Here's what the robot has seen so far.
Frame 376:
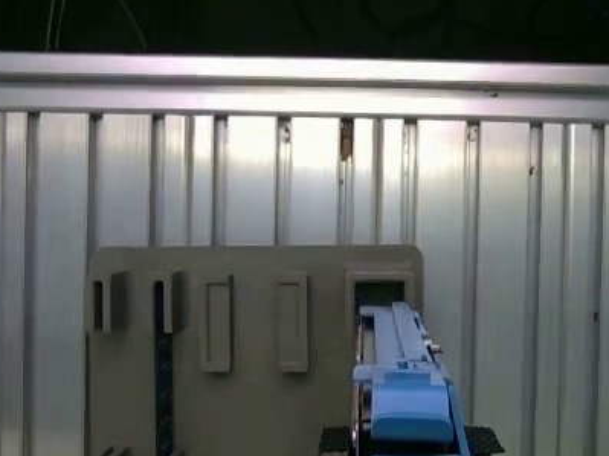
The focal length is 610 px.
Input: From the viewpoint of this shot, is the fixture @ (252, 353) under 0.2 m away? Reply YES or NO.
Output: NO
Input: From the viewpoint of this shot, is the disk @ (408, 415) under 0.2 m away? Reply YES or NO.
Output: YES
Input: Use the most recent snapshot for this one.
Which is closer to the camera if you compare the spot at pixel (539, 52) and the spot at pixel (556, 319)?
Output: the spot at pixel (556, 319)
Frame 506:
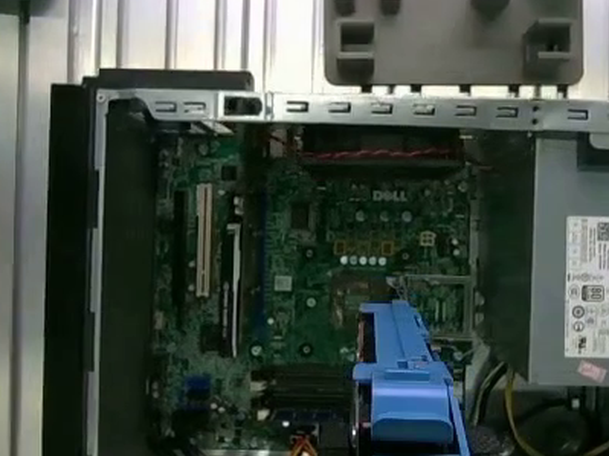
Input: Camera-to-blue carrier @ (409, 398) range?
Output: around 0.133 m
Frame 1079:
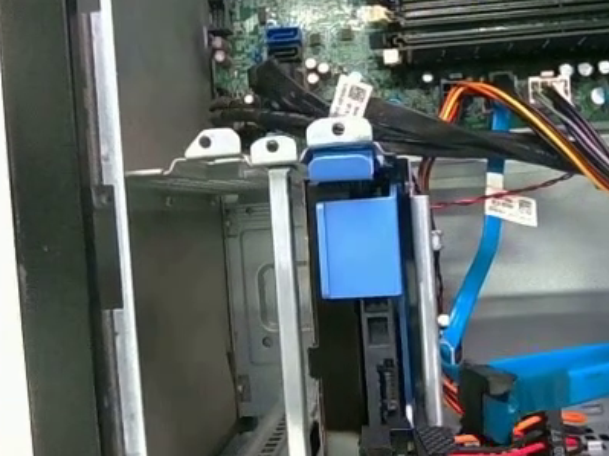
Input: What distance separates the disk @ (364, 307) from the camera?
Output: around 0.164 m
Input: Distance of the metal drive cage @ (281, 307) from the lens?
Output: around 0.167 m
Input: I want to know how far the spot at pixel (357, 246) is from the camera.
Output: around 0.159 m
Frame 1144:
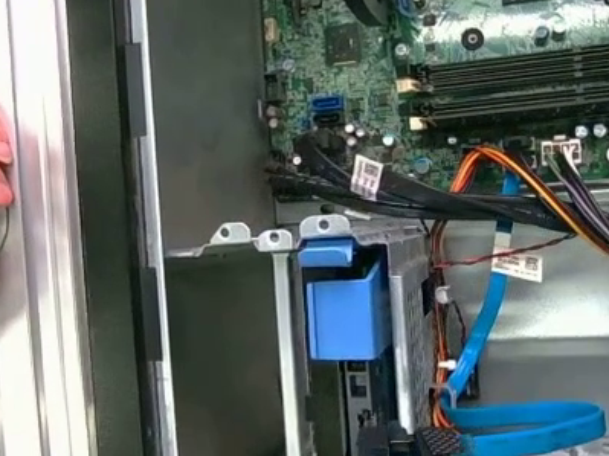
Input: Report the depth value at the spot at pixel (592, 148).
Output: around 0.295 m
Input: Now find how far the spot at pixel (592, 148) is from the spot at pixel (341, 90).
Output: around 0.139 m
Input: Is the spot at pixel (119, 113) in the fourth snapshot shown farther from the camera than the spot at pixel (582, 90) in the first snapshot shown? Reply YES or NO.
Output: NO
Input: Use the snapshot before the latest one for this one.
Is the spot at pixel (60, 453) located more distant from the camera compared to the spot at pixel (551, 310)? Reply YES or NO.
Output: NO
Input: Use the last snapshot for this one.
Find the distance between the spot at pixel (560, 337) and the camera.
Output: around 0.322 m
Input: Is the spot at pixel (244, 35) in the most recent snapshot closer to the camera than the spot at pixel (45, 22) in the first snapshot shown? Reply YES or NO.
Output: YES
